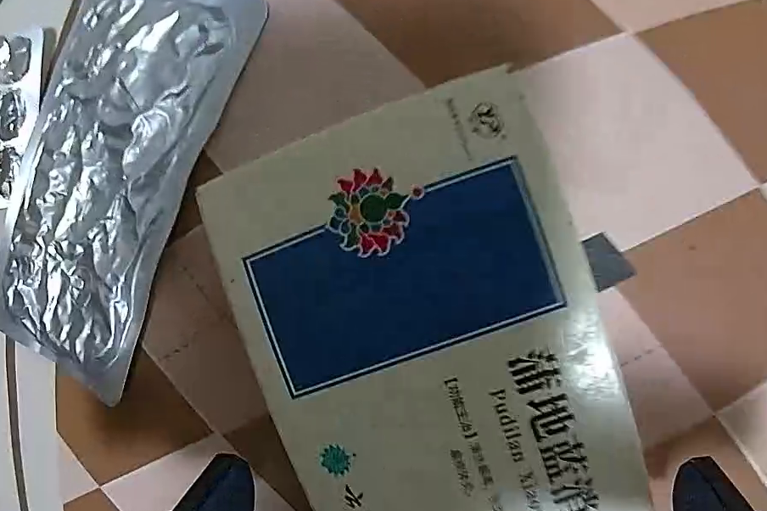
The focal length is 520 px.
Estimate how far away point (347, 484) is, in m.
0.099
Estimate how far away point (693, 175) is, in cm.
10.9
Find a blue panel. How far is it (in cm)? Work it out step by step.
Position in the image: (409, 302)
Edges: (265, 326), (540, 230)
Span in pixels = √((540 - 265)² + (326 - 230)²) = 291 px
Real span ≈ 5.5 cm
Distance from the camera = focal length · real span / span in pixels = 520 · 5.5 / 291 = 9.8 cm
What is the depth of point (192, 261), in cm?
11.0
